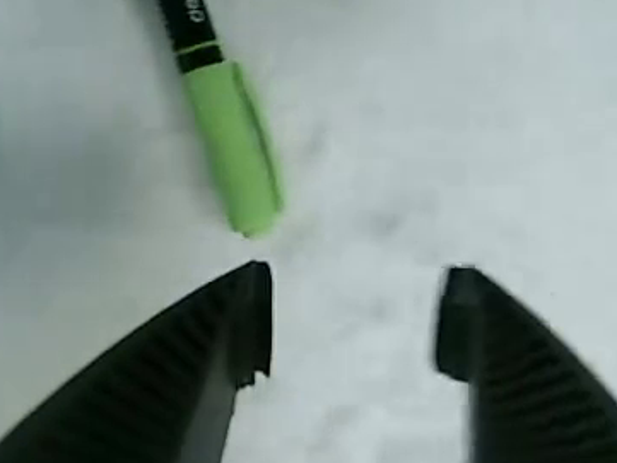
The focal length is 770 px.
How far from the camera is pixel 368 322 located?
197mm

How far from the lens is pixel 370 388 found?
198 millimetres

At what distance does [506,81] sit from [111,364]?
130 mm

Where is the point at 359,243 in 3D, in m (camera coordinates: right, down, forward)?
(0.013, 0.003, 0.195)

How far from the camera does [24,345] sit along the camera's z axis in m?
0.190

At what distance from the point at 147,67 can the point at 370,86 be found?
0.054 metres

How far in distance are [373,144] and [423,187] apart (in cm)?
1.7

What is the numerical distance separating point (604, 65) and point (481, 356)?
4.64 inches

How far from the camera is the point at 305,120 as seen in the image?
0.614 feet

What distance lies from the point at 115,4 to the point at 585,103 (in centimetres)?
12.1

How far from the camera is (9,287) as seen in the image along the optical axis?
0.188 m

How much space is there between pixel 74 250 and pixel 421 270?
86mm

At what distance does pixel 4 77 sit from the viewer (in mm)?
179

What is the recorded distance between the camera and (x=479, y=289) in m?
0.131

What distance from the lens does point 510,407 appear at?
0.329 feet

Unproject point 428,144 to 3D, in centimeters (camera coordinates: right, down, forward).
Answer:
(3.0, -2.2, 19.4)

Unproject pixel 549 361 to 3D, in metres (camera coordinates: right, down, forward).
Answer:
(0.035, 0.019, 0.111)

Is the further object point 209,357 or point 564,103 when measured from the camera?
point 564,103

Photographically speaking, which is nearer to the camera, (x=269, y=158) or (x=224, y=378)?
(x=224, y=378)

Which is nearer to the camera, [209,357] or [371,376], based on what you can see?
[209,357]

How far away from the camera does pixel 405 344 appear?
19.9 centimetres
